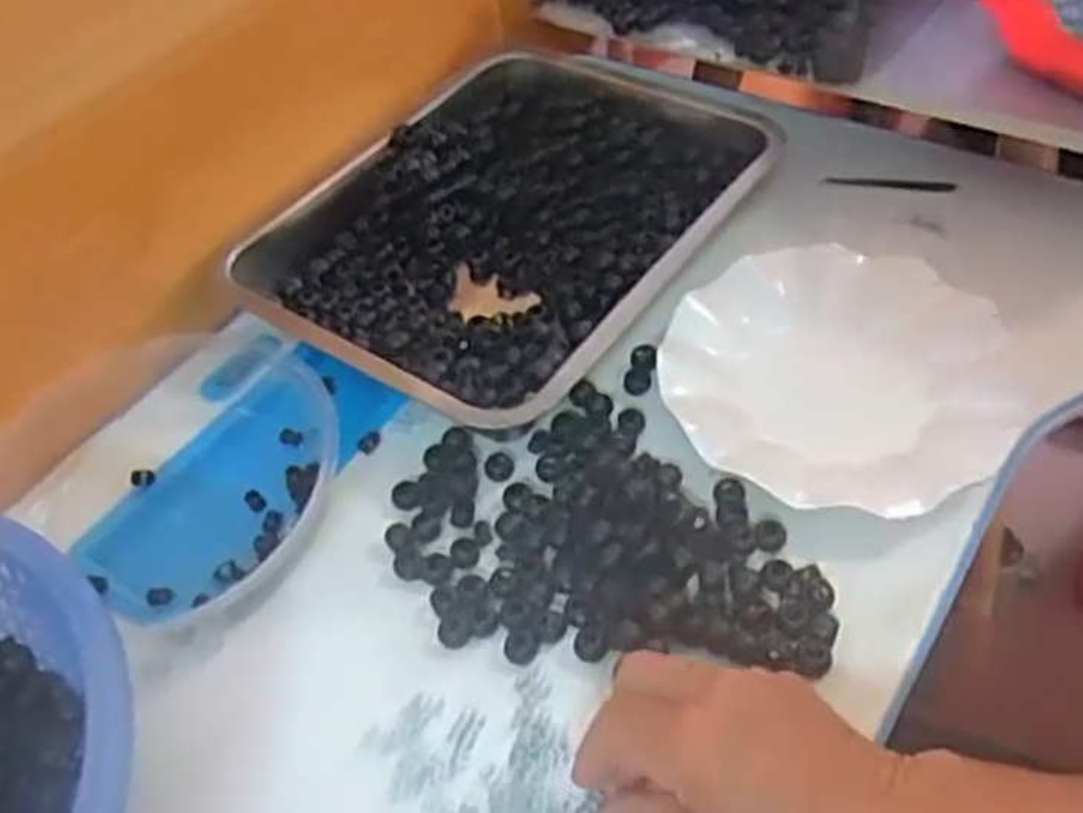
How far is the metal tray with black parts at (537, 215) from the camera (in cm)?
64.9
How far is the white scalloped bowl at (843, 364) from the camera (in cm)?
55.9
